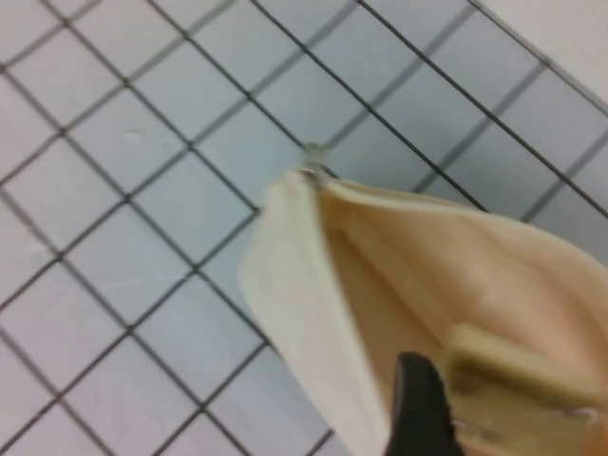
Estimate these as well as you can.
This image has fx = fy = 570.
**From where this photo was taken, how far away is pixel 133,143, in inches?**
13.0 in

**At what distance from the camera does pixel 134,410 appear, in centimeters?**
28.5 cm

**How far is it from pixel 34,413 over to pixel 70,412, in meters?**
0.017 m

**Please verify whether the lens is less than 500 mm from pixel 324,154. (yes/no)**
yes

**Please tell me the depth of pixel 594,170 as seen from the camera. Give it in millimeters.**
325 mm

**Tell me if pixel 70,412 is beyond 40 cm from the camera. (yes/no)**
no

